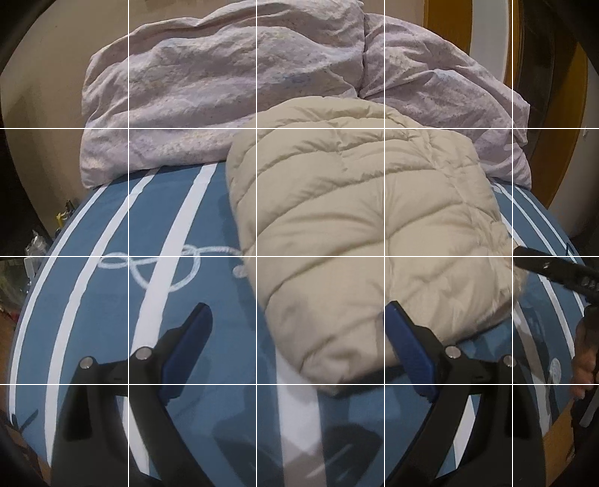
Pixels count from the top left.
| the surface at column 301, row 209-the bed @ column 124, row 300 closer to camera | The surface at column 301, row 209 |
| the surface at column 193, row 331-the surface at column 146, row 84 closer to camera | The surface at column 193, row 331 |
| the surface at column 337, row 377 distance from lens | 4.2 in |
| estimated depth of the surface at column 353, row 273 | 4.9 in |
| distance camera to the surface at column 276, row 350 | 6.5 in |
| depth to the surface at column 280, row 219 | 6.3 in |
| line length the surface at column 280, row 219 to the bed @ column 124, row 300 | 7.4 in |
